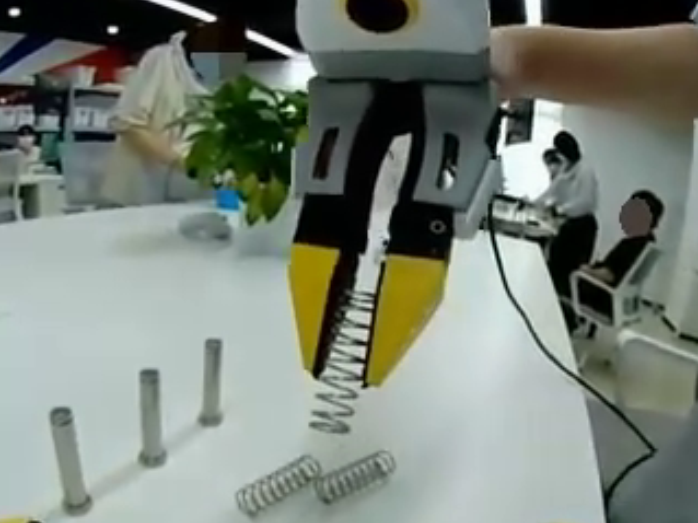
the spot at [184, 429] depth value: 268 millimeters
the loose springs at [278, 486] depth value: 221 millimeters
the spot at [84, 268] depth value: 603 millimeters
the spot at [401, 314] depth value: 155 millimeters
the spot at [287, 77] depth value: 5590 millimeters
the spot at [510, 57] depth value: 242 millimeters
